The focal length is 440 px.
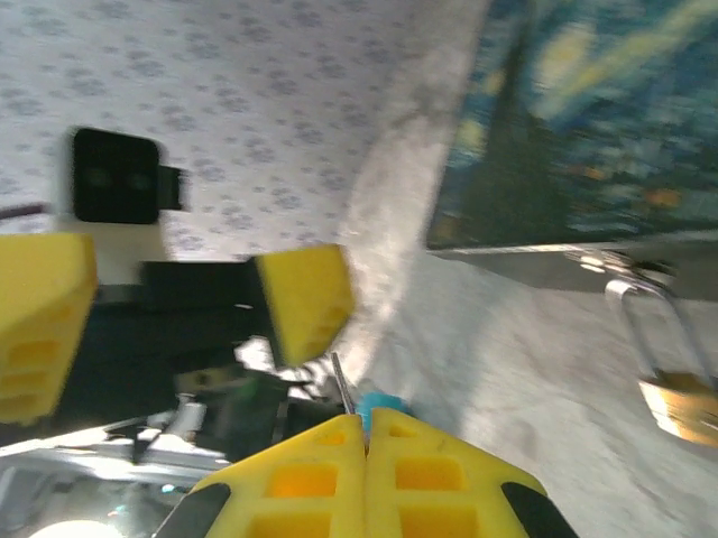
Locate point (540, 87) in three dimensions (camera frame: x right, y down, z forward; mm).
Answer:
(83, -84, 201)

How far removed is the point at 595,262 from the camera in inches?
6.29

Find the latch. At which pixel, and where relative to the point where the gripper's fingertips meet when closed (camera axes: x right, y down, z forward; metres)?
(606, 265), offset (0.088, -0.037, 0.064)

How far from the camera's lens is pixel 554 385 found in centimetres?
25.0

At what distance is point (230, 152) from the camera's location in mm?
694

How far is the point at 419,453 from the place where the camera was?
7.2 centimetres

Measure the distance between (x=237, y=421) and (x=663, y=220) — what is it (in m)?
0.37

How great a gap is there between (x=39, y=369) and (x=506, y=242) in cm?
17.2

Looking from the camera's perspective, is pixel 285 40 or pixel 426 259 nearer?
pixel 426 259

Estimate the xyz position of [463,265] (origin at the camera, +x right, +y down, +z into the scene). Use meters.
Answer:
(0.087, -0.004, 0.370)

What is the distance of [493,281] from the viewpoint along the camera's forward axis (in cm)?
32.7

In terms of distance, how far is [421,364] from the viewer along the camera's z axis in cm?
38.5

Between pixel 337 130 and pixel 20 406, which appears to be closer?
pixel 20 406

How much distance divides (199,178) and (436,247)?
1.789 ft

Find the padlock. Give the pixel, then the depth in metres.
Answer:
(675, 406), 0.169 metres

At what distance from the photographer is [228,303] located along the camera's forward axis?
0.723ft

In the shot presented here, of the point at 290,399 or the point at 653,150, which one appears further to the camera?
the point at 290,399

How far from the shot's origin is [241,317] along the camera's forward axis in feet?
0.73

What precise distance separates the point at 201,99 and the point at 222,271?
54.6cm
